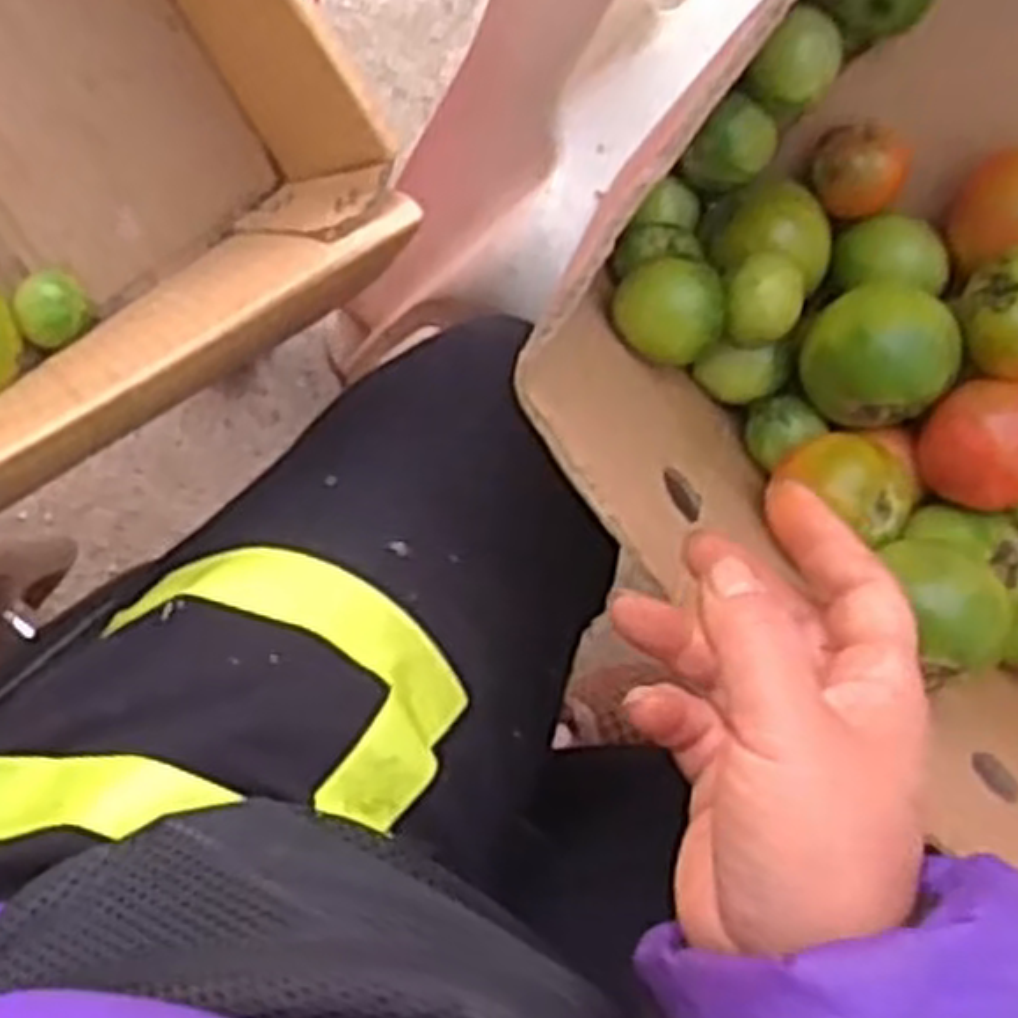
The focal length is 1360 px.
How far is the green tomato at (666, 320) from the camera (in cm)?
52.4
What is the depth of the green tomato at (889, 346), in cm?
52.5
